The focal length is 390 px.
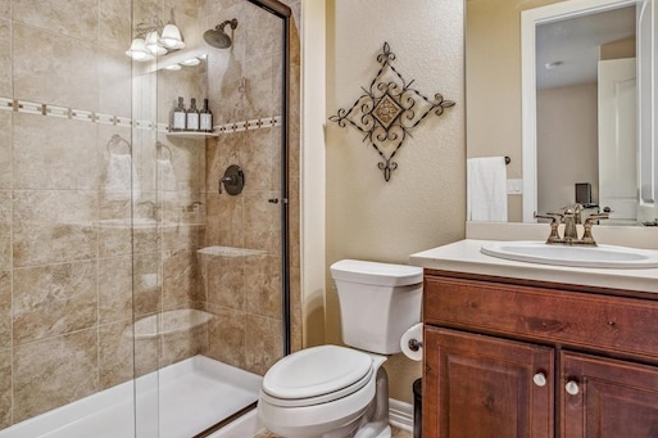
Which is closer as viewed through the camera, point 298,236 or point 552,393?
point 552,393

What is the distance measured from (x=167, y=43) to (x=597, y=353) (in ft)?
7.27

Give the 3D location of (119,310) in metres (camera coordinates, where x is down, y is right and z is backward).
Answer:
(0.47, -1.07, -2.13)

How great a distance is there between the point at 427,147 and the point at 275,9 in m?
1.04

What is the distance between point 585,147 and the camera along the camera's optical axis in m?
1.39

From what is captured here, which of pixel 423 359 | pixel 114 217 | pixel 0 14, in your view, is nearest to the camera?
pixel 423 359

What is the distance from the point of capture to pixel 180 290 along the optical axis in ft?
7.46

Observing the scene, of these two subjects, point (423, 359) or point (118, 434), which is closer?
point (423, 359)

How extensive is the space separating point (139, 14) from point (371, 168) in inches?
55.0

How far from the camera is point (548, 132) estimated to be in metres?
1.46

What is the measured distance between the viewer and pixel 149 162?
6.80 ft

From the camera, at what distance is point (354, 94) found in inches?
75.7

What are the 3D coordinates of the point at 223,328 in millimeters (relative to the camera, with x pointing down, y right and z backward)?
(609, -582, -2283)

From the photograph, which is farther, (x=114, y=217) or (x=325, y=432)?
(x=114, y=217)

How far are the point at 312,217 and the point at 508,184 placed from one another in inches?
37.4

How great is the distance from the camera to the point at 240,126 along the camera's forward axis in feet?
7.15

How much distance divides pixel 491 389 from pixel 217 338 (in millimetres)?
1635

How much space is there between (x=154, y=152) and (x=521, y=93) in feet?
5.80

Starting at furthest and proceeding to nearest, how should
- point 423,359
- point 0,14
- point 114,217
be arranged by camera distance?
point 114,217 > point 0,14 > point 423,359

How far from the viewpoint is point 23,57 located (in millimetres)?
1792

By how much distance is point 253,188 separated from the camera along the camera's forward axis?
2161 millimetres

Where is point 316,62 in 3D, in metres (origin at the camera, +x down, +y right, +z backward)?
(-0.80, -0.06, -1.99)

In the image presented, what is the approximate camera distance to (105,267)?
2078 mm
